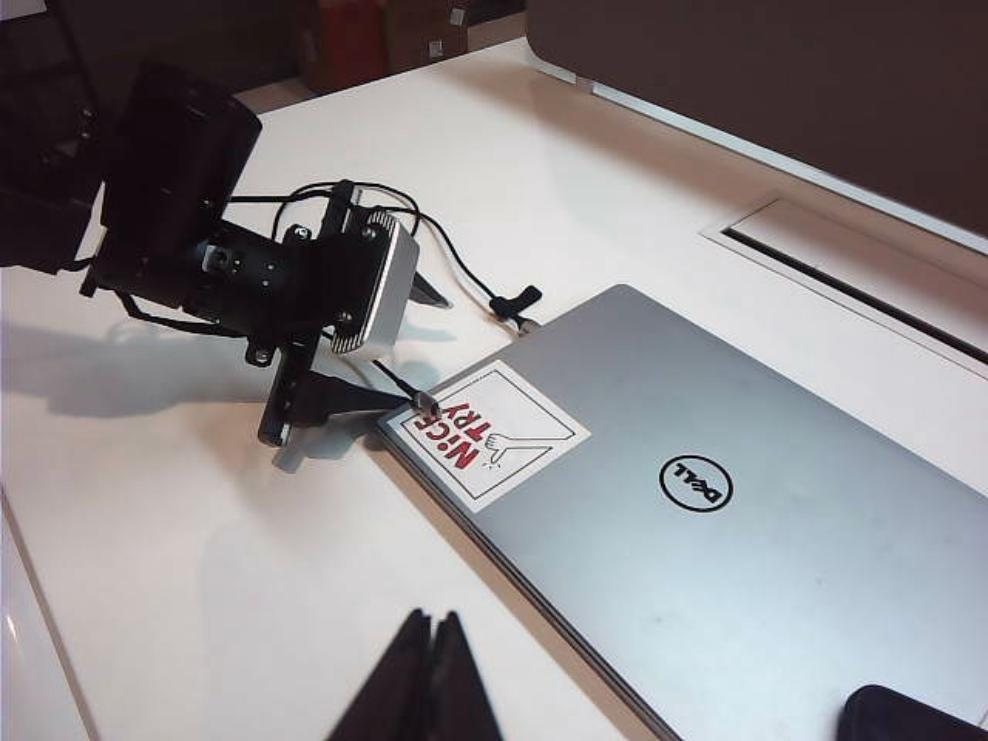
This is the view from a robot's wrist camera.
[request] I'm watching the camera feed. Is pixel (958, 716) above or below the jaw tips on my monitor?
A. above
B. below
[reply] B
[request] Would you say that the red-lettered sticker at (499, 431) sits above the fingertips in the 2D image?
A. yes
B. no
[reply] A
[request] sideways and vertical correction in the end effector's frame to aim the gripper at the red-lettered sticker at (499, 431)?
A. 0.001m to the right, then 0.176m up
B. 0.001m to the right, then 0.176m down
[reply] B
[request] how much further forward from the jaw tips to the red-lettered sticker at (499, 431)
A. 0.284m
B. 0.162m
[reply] A
